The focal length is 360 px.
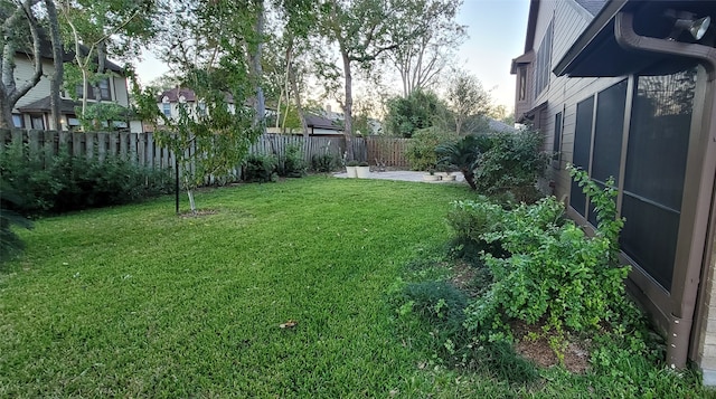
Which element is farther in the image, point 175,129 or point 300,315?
point 175,129

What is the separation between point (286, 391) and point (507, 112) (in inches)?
1397

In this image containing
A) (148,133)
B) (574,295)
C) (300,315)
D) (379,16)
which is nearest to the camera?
(574,295)

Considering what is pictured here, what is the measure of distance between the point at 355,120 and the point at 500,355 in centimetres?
2693

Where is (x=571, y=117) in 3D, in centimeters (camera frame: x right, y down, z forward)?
(341, -131, 577)

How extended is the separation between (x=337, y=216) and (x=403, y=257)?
81.7 inches

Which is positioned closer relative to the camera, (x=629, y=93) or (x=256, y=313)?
(x=256, y=313)

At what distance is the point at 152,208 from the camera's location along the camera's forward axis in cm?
598

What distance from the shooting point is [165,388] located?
1777 mm

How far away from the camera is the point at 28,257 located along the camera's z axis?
3.47m

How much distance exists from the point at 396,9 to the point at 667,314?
18.5 m

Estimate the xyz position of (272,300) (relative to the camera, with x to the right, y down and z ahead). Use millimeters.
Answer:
(-649, 764, 2738)

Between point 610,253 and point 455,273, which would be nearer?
point 610,253

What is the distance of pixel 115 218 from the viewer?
5.21 metres

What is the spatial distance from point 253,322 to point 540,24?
35.3 ft

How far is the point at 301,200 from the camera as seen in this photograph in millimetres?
6961

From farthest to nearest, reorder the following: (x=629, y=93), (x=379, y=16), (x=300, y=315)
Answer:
(x=379, y=16) > (x=629, y=93) > (x=300, y=315)

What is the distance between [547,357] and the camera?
2.03 metres

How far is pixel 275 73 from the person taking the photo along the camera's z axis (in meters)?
20.3

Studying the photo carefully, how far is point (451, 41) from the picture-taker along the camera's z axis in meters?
22.5

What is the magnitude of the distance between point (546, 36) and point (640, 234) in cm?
758

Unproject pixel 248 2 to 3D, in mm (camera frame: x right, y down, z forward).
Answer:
(-2406, -4344, 7961)

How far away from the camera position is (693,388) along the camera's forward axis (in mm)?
1727
